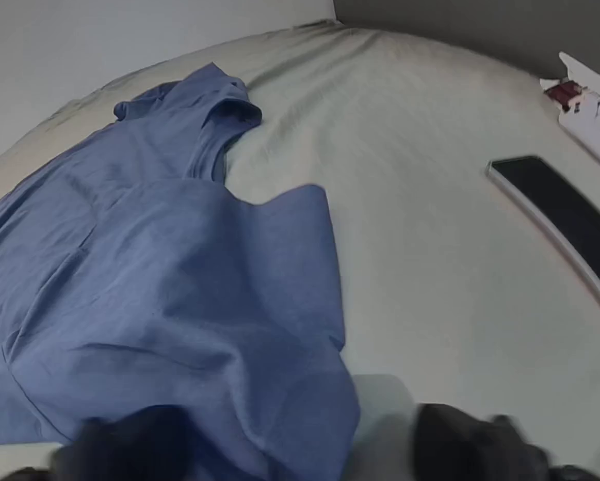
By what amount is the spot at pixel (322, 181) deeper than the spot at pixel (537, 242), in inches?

2.5in

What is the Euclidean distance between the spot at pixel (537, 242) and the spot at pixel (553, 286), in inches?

1.4in

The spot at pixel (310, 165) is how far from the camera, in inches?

9.1in

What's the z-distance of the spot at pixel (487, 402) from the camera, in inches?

3.8in

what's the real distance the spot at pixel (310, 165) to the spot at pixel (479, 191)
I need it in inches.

5.2in

